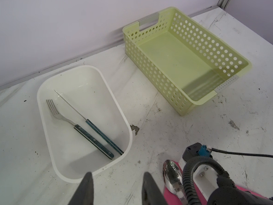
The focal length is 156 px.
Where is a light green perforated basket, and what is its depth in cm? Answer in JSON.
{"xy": [153, 71], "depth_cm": 41.9}
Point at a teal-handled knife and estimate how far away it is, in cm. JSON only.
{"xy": [69, 105], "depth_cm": 42.1}
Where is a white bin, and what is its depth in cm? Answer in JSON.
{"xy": [112, 101], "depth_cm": 37.0}
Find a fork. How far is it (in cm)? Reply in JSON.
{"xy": [55, 112], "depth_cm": 40.4}
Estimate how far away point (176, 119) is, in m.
0.40
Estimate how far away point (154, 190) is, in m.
0.08
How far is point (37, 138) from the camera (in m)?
0.38
